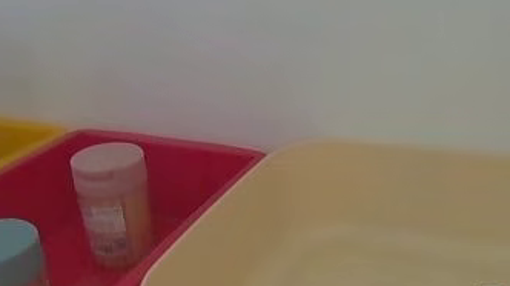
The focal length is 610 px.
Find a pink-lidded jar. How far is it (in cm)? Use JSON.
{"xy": [109, 169], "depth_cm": 40.5}
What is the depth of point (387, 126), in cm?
46.3
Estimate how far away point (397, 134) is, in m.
0.462
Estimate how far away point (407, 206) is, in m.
0.471
